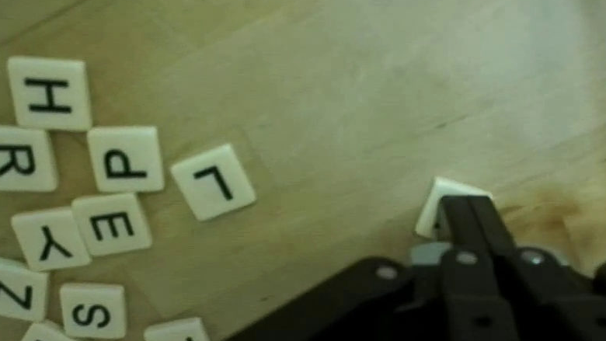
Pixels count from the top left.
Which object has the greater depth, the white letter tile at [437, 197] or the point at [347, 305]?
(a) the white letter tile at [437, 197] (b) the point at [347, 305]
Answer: a
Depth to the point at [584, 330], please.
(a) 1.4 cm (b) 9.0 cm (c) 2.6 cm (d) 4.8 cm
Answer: b
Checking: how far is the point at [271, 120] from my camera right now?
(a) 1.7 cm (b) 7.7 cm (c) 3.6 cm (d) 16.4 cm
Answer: d
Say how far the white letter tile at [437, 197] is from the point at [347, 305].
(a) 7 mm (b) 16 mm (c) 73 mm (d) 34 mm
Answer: c
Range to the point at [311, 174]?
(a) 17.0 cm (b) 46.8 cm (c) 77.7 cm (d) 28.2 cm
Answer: a
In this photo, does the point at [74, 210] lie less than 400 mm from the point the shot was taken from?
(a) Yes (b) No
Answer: a
